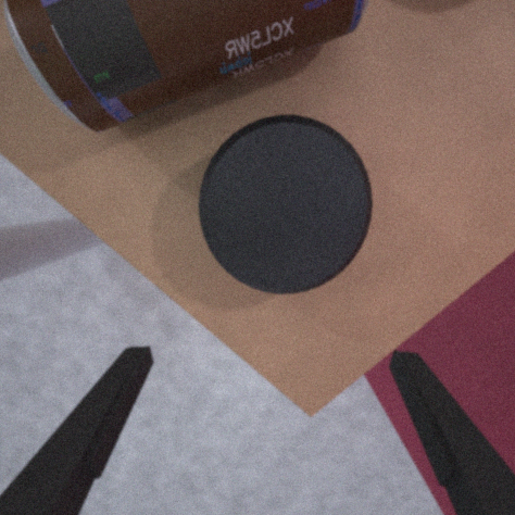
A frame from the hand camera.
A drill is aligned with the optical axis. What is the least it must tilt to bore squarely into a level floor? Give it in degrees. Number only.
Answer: 12
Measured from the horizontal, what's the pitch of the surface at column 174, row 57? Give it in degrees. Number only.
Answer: 45
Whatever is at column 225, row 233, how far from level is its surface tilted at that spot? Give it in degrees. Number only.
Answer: 0
